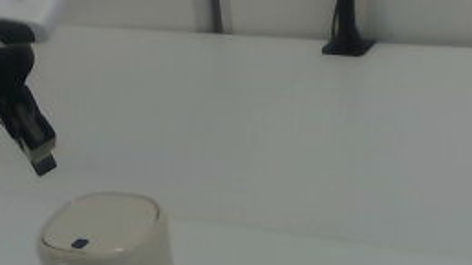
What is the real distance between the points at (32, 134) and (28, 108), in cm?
2.3
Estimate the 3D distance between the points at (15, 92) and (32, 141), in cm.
4.4
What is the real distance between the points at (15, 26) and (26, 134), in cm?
12.4
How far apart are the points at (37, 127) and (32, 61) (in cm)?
5.6
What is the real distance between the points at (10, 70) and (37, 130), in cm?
5.8
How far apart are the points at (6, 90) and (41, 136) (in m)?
0.049
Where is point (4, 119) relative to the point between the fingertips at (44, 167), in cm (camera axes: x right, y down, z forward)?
-2.5, -3.4, -8.3
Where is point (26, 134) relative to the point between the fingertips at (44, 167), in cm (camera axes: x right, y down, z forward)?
-0.4, -1.9, -9.5
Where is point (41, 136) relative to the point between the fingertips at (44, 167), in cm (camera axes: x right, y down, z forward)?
1.1, -1.6, -10.6
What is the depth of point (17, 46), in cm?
93.0
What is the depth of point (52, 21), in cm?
87.9
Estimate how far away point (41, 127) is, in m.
0.964
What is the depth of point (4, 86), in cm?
94.0
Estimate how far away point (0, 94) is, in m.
0.943
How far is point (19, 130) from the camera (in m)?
1.005
